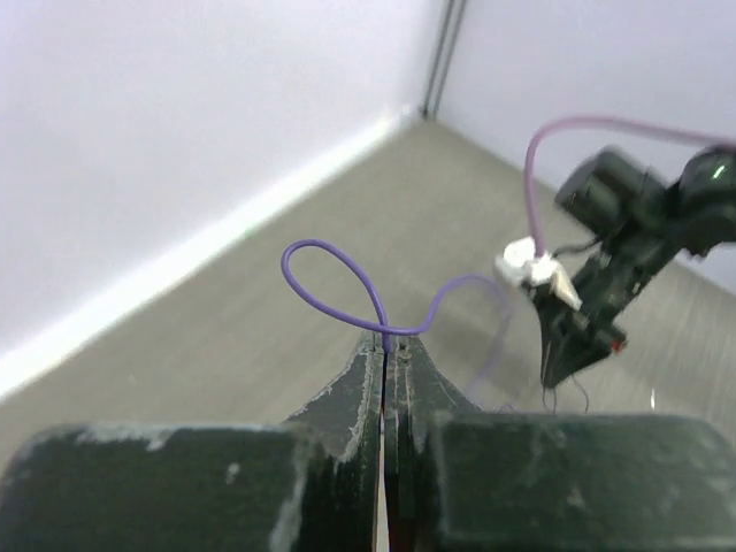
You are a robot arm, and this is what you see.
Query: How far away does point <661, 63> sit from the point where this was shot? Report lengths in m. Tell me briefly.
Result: Point <661, 63> sits about 0.684 meters away.
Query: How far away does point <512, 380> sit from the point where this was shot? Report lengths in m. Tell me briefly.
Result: Point <512, 380> sits about 0.603 meters away.
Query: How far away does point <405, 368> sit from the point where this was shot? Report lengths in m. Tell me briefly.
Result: Point <405, 368> sits about 0.107 meters away.
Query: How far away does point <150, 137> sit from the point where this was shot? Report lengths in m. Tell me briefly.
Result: Point <150, 137> sits about 0.525 meters away.
